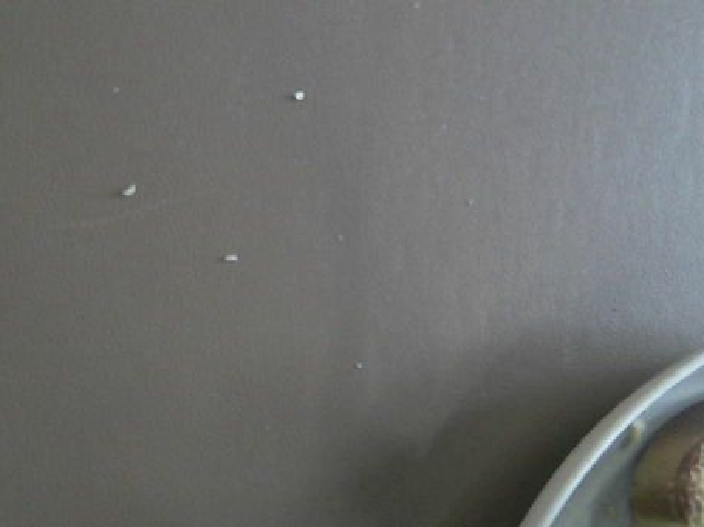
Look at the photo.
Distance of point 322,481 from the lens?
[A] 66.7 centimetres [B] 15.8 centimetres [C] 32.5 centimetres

B

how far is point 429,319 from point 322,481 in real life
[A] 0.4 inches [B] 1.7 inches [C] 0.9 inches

B

